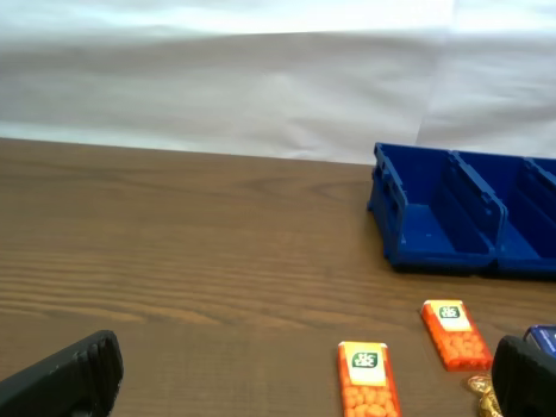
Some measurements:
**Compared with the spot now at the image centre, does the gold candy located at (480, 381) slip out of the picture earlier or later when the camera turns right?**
Later

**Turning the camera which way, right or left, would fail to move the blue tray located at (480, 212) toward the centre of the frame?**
Left

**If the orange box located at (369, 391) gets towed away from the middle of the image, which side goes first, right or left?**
Right

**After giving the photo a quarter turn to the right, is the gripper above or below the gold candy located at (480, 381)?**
Above

